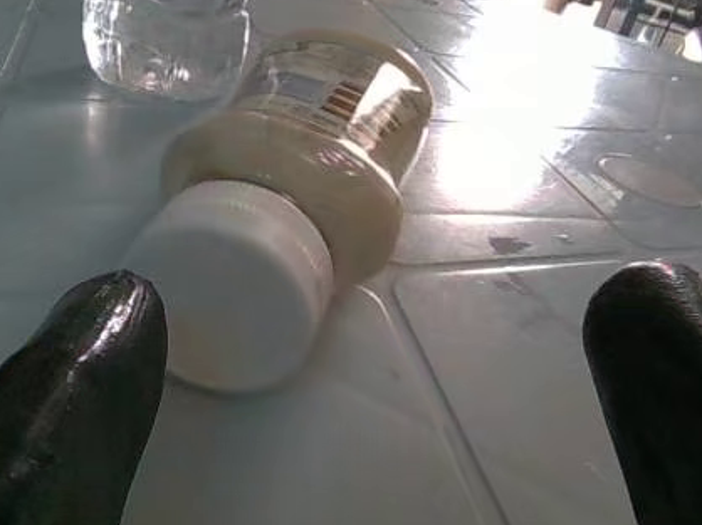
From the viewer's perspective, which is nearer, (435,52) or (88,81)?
(88,81)

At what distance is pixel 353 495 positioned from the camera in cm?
11.9

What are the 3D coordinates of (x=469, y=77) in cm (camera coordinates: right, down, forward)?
(6.6, -10.4, 38.6)

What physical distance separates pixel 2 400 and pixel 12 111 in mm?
182

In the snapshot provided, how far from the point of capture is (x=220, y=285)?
125mm

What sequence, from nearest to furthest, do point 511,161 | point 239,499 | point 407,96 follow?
point 239,499, point 407,96, point 511,161

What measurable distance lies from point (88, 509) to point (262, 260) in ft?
0.203

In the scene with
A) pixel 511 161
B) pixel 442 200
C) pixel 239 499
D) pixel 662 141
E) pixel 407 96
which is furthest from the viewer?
pixel 662 141

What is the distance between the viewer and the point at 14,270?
149 mm

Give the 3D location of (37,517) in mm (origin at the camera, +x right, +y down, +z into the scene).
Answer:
(-29, 23, 59)

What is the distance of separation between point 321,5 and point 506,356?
1.152 feet

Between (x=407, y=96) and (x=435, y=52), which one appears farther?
(x=435, y=52)

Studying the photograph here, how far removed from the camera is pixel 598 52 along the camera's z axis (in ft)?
1.753

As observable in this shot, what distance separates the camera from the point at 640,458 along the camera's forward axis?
0.085 meters

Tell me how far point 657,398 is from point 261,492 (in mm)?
66

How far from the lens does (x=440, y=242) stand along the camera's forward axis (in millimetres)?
210

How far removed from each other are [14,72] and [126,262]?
6.41 inches

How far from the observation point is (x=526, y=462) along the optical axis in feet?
0.446

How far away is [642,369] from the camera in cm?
8.6

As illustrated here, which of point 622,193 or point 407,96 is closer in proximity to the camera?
point 407,96

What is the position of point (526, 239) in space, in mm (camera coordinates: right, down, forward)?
(58, -8, 227)

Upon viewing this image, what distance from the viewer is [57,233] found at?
165 mm

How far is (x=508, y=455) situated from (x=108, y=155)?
148 mm
